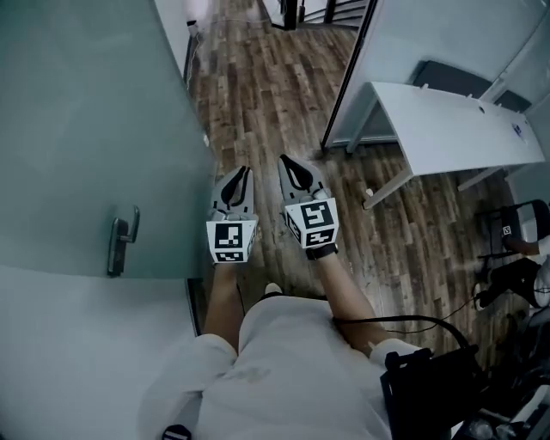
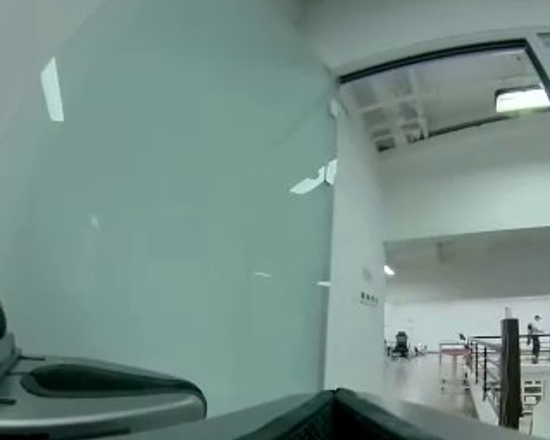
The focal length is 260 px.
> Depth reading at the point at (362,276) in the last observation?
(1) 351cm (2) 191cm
2
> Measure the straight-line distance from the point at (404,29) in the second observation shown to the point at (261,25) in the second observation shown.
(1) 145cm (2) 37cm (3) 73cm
3
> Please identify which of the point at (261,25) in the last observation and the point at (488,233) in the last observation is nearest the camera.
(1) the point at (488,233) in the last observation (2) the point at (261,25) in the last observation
2
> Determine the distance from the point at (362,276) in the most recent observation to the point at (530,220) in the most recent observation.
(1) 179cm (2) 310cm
1
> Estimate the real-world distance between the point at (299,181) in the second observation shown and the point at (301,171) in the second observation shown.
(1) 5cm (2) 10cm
1
